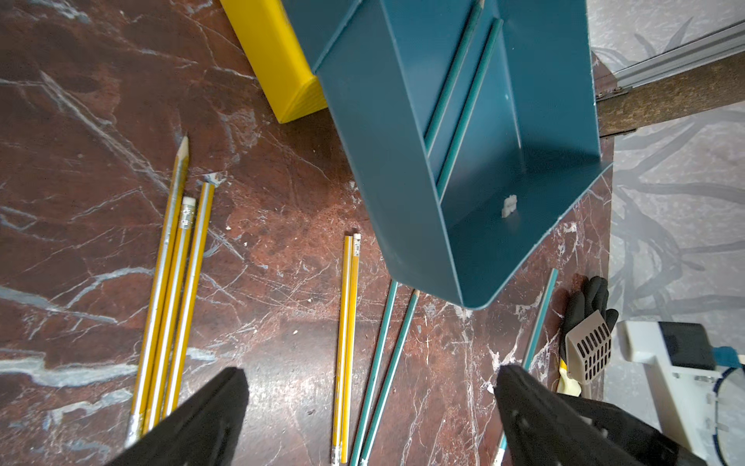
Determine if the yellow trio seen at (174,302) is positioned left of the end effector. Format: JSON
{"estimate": true}
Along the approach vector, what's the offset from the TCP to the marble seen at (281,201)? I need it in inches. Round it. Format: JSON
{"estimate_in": 5}
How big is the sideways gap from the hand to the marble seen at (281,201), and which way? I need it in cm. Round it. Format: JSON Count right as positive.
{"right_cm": -7}
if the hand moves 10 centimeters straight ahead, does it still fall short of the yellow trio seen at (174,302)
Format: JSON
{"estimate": false}
